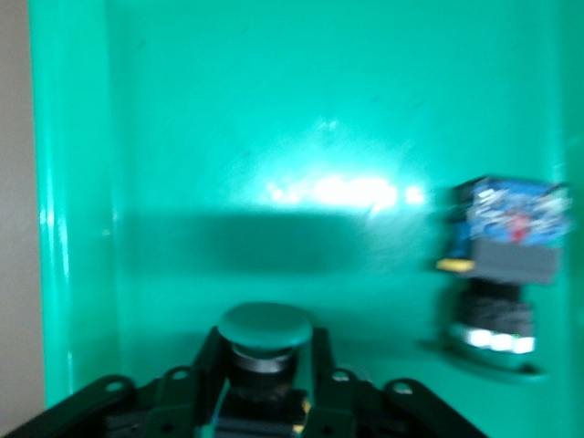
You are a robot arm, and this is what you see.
The off-center distance of the green-capped button from the gripper centerline is 0.4 cm left.
Compared with the fingertips, the green tray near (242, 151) sits off to the side by 1.4 cm left.
The green-capped button lies at roughly 13.9 cm from the camera.
Only counting the approach direction, the green tray is forward of the fingertip plane by 1.7 cm.
